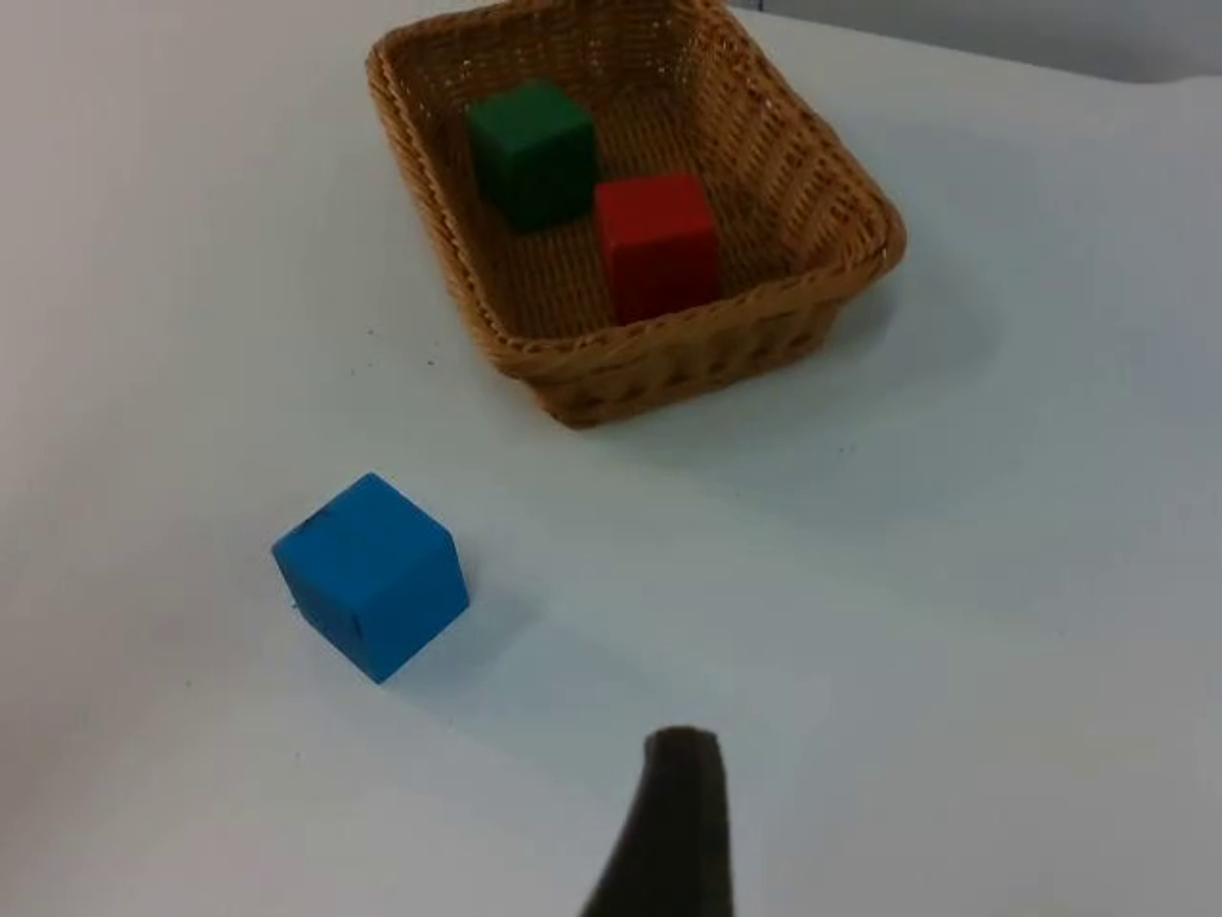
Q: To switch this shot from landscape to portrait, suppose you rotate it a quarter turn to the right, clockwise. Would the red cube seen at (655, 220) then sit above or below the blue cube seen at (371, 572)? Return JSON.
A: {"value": "below"}
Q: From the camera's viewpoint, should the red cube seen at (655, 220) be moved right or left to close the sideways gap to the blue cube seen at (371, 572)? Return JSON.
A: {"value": "left"}
